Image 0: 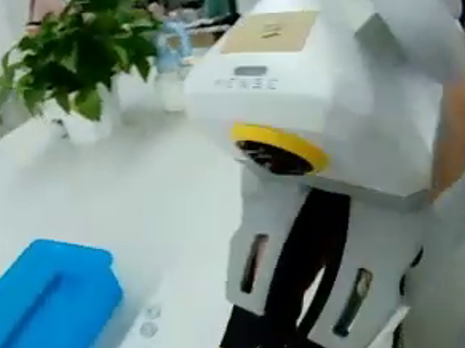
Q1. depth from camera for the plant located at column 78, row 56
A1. around 54.8 centimetres

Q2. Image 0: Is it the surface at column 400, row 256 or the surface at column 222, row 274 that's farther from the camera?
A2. the surface at column 222, row 274

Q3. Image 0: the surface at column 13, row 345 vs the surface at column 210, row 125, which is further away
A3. the surface at column 13, row 345

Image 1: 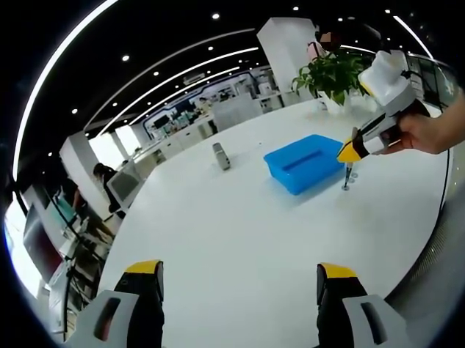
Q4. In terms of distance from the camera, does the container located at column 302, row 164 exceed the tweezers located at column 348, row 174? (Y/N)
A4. Y

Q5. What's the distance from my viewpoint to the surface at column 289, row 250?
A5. around 19.6 centimetres

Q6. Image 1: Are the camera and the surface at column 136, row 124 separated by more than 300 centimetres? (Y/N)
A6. Y

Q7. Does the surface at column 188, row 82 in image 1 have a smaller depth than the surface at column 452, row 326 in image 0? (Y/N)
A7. N

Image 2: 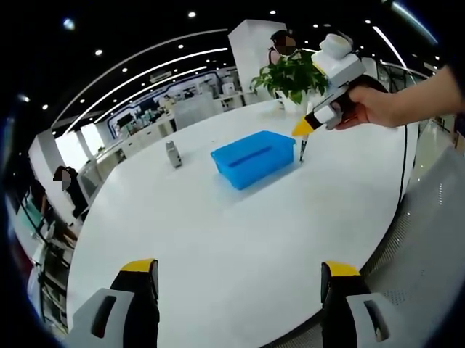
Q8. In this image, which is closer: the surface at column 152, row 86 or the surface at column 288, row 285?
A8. the surface at column 288, row 285

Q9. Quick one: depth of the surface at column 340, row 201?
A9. around 22.3 centimetres

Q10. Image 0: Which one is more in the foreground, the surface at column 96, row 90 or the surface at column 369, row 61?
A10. the surface at column 369, row 61

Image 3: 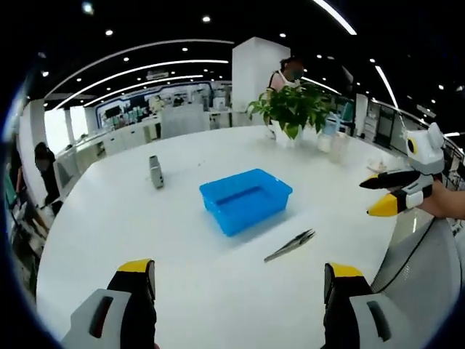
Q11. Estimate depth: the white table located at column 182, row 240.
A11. around 26.1 centimetres

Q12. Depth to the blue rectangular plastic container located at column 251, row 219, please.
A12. around 28.1 centimetres

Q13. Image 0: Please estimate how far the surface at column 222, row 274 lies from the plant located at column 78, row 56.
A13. around 47.6 centimetres

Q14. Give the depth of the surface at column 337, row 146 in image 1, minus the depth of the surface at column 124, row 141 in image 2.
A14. -169.1 centimetres

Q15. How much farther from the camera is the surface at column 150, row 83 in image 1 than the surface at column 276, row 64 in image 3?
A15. 115.5 centimetres

